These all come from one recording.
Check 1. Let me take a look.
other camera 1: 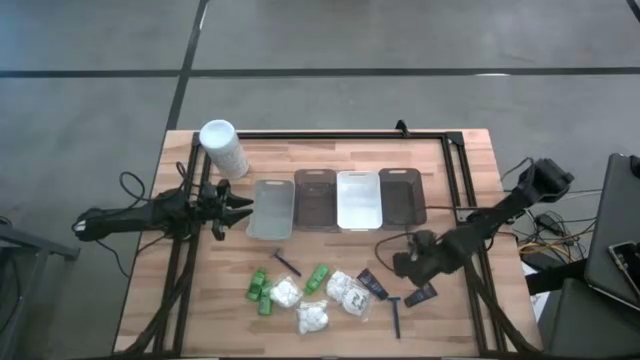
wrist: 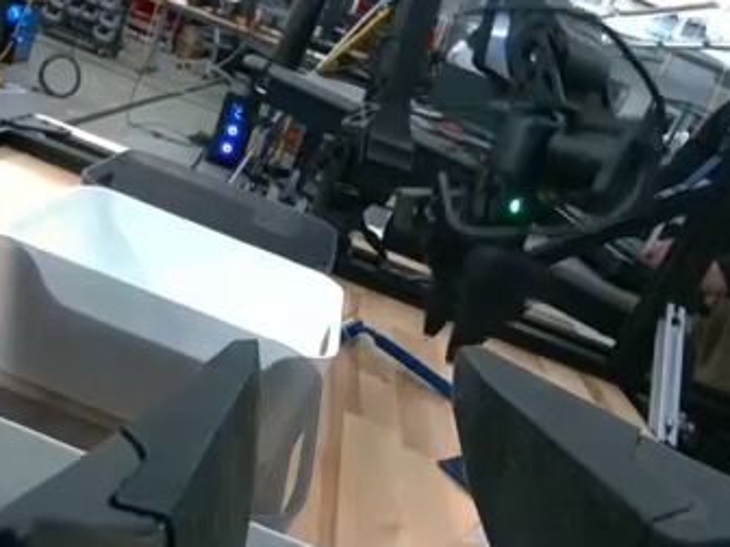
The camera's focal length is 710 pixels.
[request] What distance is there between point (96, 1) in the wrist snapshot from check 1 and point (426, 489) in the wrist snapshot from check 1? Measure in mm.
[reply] About 3778 millimeters.
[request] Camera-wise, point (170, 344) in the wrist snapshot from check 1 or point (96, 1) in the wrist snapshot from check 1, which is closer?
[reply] Point (170, 344) in the wrist snapshot from check 1.
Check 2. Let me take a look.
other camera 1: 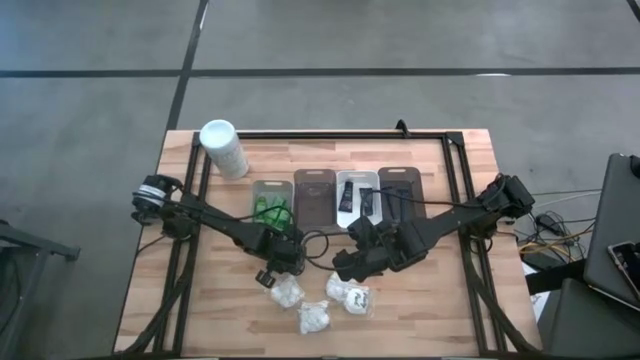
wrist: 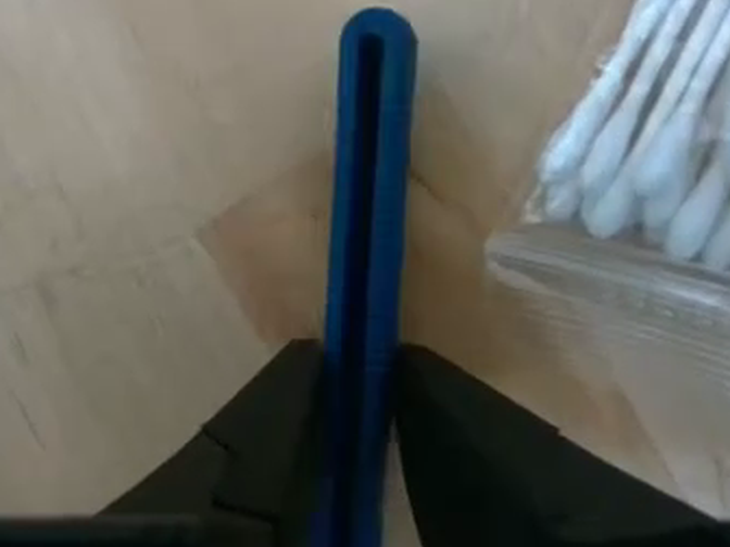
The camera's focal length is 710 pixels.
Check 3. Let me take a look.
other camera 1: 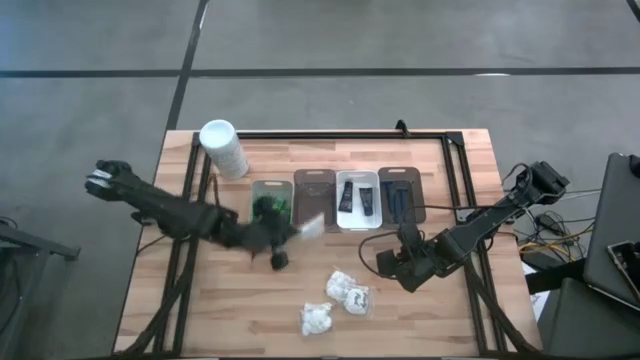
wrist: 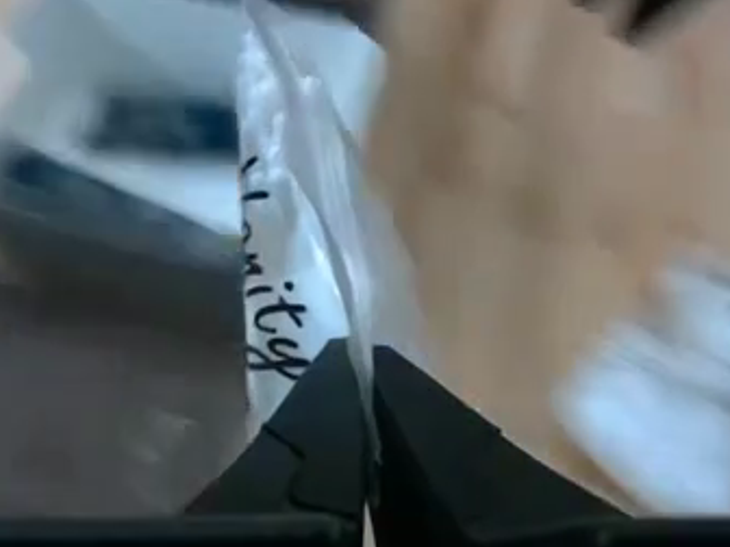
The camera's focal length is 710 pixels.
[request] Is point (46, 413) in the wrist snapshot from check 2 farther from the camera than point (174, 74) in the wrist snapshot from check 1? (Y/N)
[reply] N.
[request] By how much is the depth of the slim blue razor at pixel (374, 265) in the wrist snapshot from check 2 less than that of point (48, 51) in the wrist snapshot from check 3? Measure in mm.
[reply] 281 millimeters.
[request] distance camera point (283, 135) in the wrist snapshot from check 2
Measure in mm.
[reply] About 94 millimeters.
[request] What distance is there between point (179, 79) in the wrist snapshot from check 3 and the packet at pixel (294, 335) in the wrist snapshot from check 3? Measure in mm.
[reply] About 325 millimeters.
